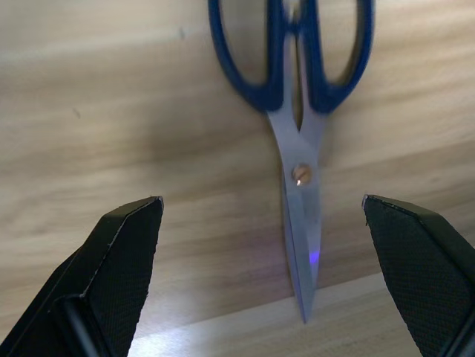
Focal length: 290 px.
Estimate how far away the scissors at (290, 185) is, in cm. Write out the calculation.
Physical span ~ 13.2 cm
Edge pixels: (290, 14), (290, 278)
Span in pixels = 278 - 14 = 264 px
Distance = focal length * physical span / span in pixels = 290 * 13.2 / 264 = 14.5 cm
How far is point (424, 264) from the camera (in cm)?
7.1
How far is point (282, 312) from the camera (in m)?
0.153
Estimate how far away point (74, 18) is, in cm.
13.2
